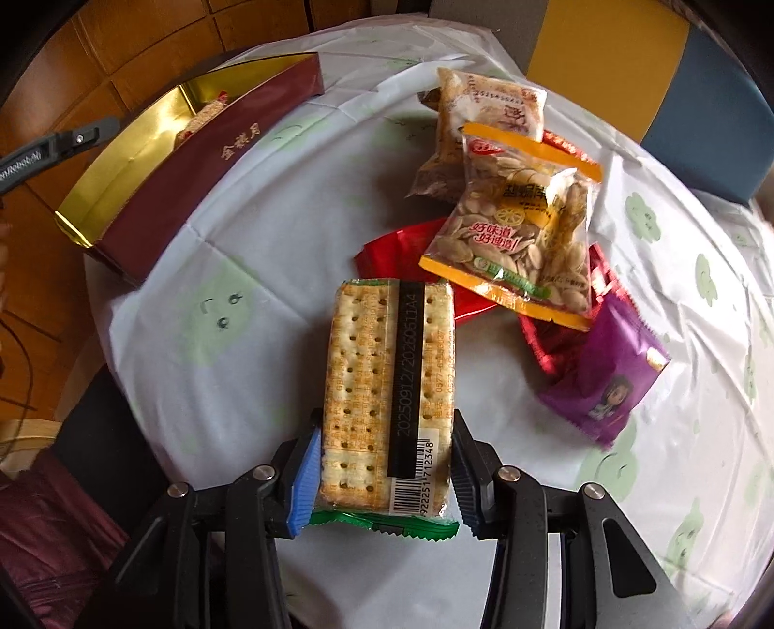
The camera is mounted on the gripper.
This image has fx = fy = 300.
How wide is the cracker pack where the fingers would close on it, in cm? About 4.6cm.
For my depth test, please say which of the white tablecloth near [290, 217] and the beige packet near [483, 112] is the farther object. The white tablecloth.
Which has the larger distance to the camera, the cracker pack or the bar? The bar.
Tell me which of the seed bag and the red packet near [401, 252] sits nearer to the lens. The seed bag.
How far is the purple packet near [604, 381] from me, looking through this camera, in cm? About 10.0cm.
